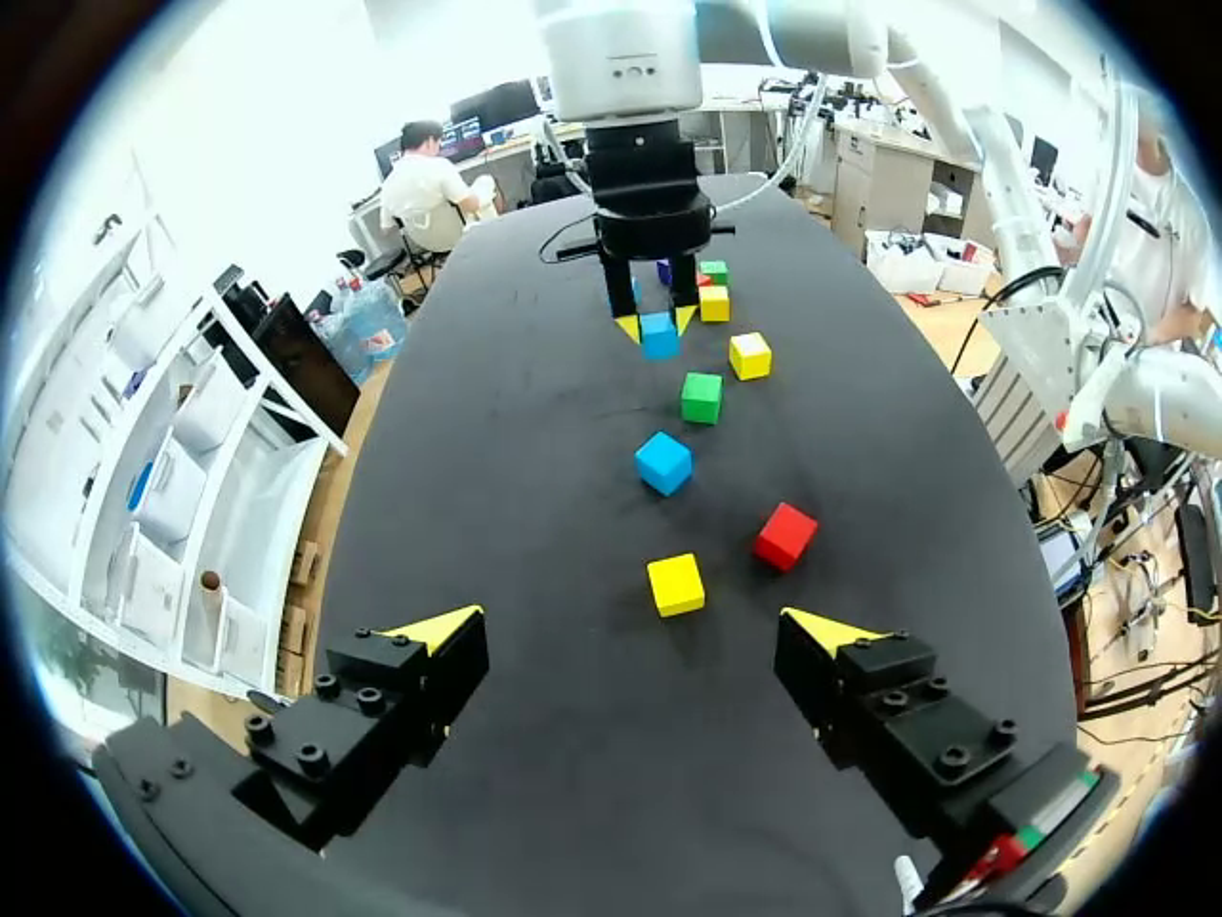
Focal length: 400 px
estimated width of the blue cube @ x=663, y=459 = 4.1 cm
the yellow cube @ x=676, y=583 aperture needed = 3.0 cm
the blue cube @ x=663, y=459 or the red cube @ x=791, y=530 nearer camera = the red cube
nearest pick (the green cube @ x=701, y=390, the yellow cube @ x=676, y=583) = the yellow cube
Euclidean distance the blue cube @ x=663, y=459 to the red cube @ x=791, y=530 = 10.5 cm
